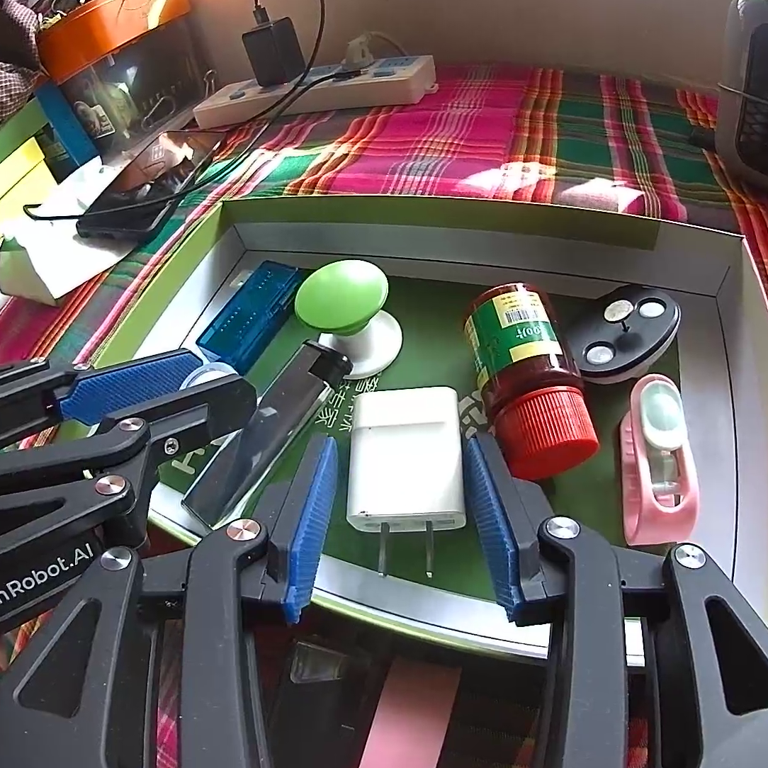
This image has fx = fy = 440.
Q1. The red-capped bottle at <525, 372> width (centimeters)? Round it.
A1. Just about 3 centimeters.

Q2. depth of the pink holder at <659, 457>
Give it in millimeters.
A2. The camera is 103 millimeters from the pink holder at <659, 457>.

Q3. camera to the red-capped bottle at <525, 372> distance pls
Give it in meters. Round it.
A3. It's 0.12 meters away.

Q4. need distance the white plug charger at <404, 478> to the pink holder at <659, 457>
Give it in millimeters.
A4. roughly 72 millimeters

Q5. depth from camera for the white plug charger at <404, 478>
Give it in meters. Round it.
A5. The white plug charger at <404, 478> sits about 0.11 meters away.

